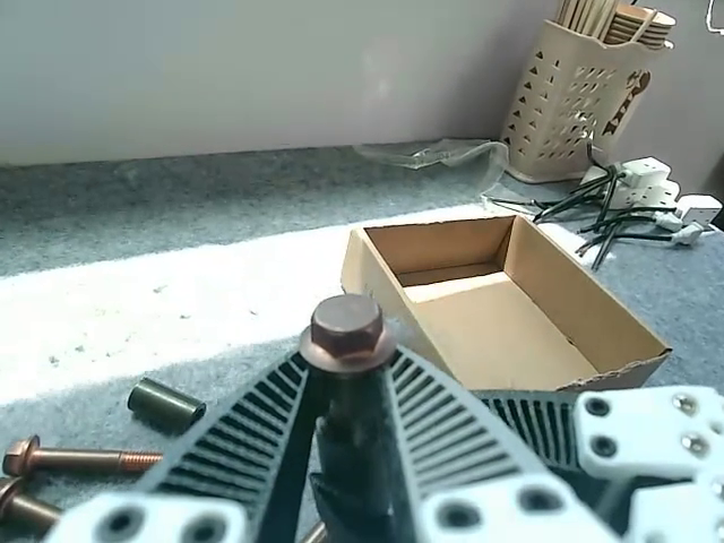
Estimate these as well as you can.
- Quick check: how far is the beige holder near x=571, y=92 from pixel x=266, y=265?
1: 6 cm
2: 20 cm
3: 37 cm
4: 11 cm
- 3
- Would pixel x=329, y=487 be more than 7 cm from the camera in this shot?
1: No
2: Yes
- 2
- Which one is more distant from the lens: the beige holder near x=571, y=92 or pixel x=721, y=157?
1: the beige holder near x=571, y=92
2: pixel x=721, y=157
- 2
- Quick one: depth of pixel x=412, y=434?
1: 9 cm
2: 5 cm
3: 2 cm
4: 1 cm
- 1
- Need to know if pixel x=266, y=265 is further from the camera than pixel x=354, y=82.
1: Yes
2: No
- 2
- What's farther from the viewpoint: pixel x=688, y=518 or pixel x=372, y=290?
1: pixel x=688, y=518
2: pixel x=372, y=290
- 2
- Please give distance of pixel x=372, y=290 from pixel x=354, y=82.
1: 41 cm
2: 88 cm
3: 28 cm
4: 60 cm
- 3
